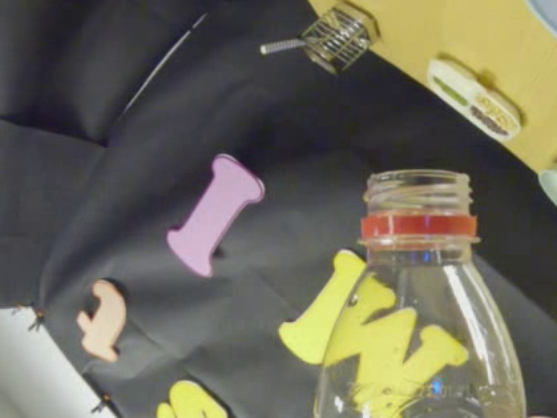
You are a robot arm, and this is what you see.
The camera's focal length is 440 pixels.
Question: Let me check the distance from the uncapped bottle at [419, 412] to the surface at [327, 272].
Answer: The segment joining the uncapped bottle at [419, 412] and the surface at [327, 272] has a length of 78.4 cm.

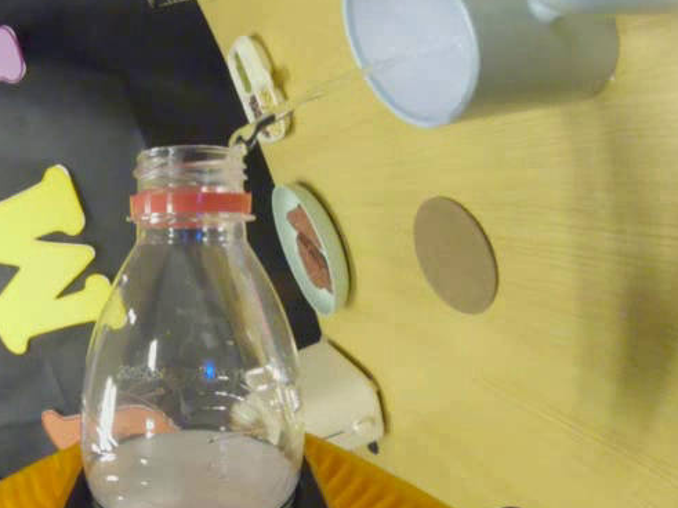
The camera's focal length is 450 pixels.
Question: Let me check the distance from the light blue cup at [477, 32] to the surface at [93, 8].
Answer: The segment joining the light blue cup at [477, 32] and the surface at [93, 8] has a length of 87.9 cm.

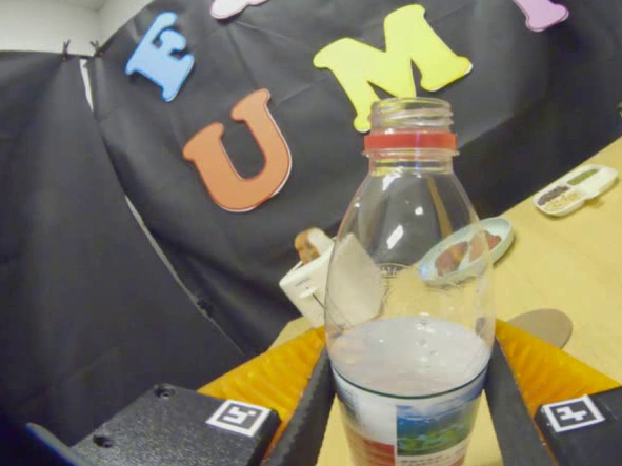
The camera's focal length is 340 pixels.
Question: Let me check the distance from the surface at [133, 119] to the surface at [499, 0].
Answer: The segment joining the surface at [133, 119] and the surface at [499, 0] has a length of 118.1 cm.

